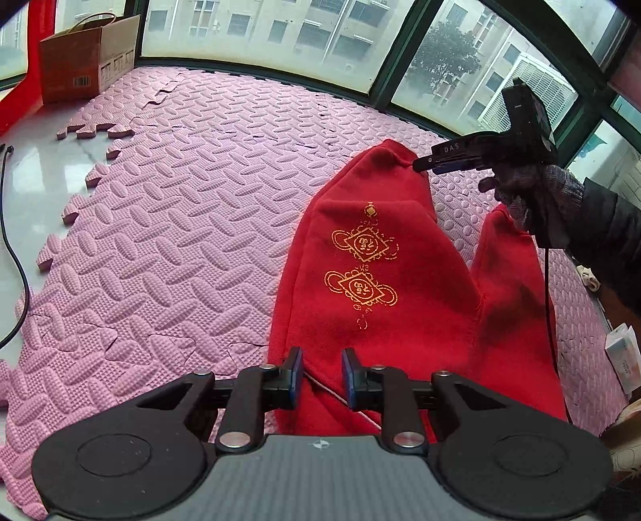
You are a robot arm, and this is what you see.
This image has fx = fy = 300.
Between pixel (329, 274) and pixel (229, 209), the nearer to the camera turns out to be pixel (329, 274).
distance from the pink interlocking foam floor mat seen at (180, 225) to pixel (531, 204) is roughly 34.9 cm
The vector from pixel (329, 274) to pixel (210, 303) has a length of 9.0 cm.
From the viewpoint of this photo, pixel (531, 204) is 25.6 cm away.
